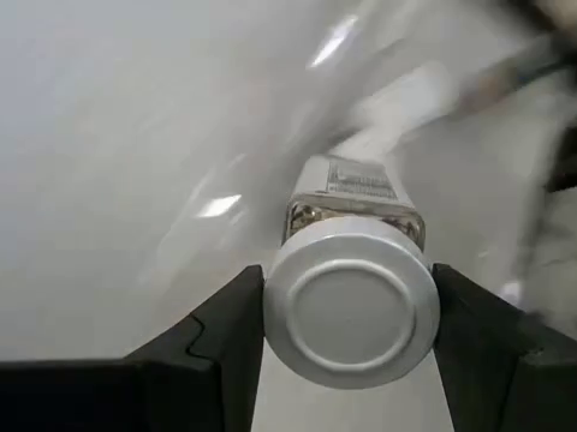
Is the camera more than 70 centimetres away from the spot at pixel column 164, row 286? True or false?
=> false
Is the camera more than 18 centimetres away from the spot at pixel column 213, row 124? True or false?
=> true
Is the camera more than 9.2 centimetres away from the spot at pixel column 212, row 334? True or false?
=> false
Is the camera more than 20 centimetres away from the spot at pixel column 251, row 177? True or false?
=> true
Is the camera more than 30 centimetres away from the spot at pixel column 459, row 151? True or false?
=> true
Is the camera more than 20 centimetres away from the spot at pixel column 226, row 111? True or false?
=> true
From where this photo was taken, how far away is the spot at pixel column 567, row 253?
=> 57.6 centimetres
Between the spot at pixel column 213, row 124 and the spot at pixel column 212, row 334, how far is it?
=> 31.7 centimetres
